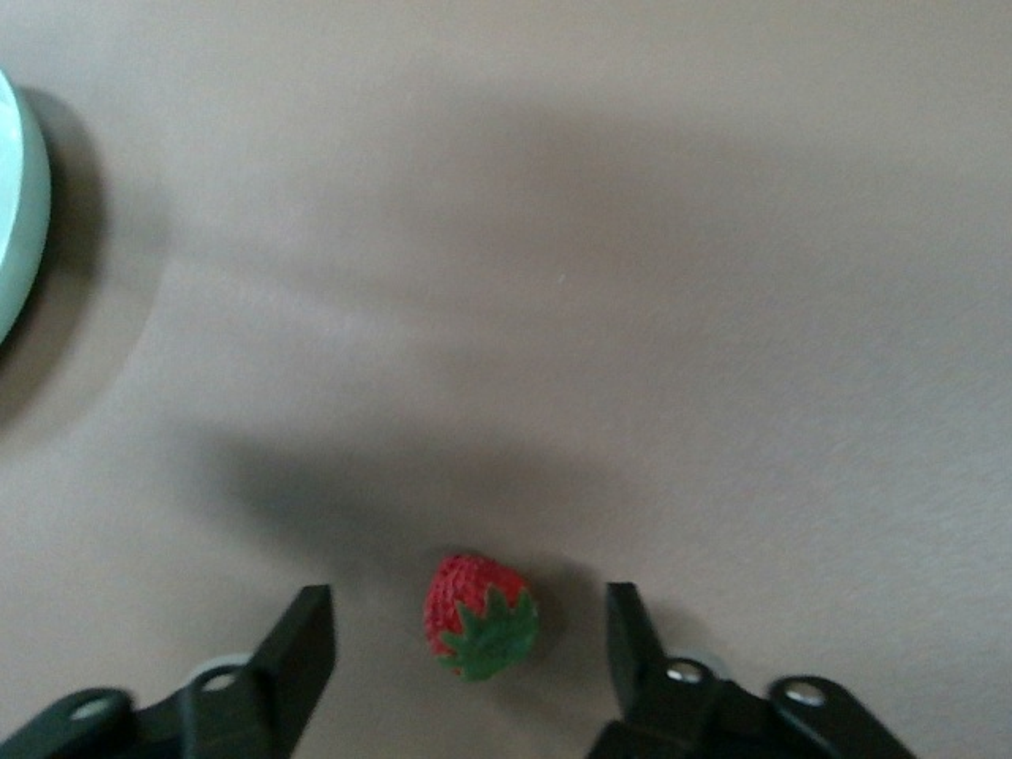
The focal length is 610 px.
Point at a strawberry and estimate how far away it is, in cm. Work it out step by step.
Pixel: (479, 604)
Endpoints: (480, 557), (480, 679)
Apparent span = 679 − 557 = 122 px
Physical span ≈ 3.2 cm
Depth = focal length × physical span ÷ apparent span = 610 × 3.2 ÷ 122 = 16.0 cm
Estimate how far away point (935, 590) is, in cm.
15.1
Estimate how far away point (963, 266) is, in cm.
16.4
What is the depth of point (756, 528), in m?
0.166
